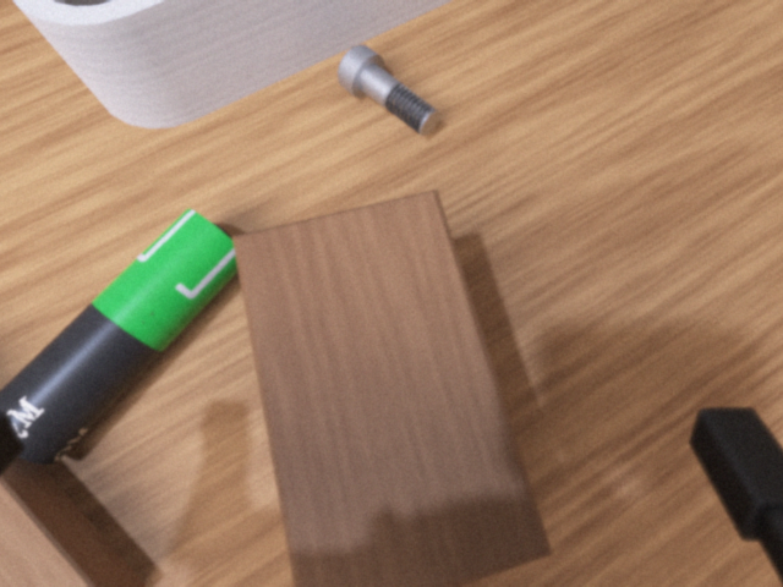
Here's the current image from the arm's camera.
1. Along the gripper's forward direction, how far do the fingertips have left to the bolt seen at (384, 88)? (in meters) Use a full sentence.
Ignoring sideways offset, the bolt seen at (384, 88) is ahead of the fingertips along the tool axis by 0.115 m.
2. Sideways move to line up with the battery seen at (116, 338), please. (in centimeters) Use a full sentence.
Compared with the fingertips, the battery seen at (116, 338) sits off to the side by 6.8 cm left.
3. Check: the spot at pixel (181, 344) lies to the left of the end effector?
yes
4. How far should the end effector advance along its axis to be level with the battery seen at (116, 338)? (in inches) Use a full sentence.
Moving straight along its axis, the tool tip reaches the level of the battery seen at (116, 338) after 1.8 in.
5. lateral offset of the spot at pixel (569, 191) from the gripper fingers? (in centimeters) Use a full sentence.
In the left-right direction, the spot at pixel (569, 191) is displaced from the claw by 5.4 cm right.
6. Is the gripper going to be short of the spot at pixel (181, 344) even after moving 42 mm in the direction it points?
yes
